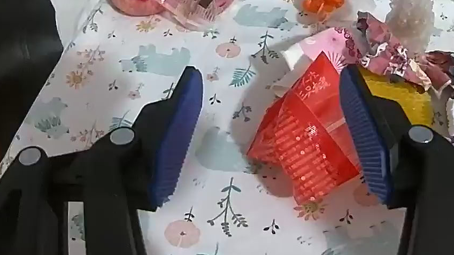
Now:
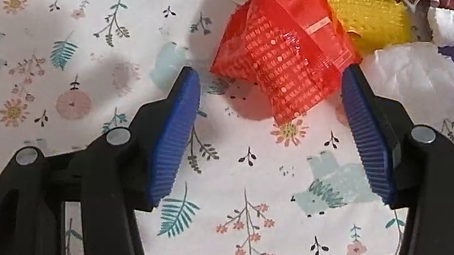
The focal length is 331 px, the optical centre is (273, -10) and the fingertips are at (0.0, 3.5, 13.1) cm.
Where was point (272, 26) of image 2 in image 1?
[298, 125]
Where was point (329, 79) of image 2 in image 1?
[343, 170]
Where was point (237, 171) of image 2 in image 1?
[262, 238]
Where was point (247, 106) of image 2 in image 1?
[276, 185]
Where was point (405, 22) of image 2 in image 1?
[426, 112]
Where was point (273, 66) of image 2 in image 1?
[296, 159]
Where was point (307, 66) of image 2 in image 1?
[325, 159]
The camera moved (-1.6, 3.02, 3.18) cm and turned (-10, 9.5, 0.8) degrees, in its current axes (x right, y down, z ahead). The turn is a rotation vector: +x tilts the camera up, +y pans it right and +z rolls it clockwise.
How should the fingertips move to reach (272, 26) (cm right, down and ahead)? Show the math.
Same point in image 1: (298, 125)
Lens distortion: too large to triangulate
Depth by eye ~ 17.5 cm
Right of the camera = (x - centre x) * depth / focal length = (272 - 273) * 17.5 / 331 = -0.1 cm
Down from the camera = (y - centre y) * depth / focal length = (26 - (-10)) * 17.5 / 331 = 1.9 cm
From the fingertips = (right, down, depth) - fingertips = (-0.1, 1.9, 17.5) - (0.0, 3.5, 13.1) = (-0.1, -1.6, 4.4) cm
If I closed now, would that point be between the fingertips? no
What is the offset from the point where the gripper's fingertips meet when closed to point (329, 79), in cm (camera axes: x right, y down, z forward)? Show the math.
Same point in image 1: (343, 170)
Lens distortion: too large to triangulate
Depth by eye ~ 16.6 cm
Right of the camera ~ 2.9 cm
Down from the camera ~ 4.6 cm
From the fingertips = (right, down, depth) - fingertips = (2.9, 4.6, 16.6) - (0.0, 3.5, 13.1) = (2.9, 1.1, 3.5) cm
If I closed now, would that point be between the fingertips? no
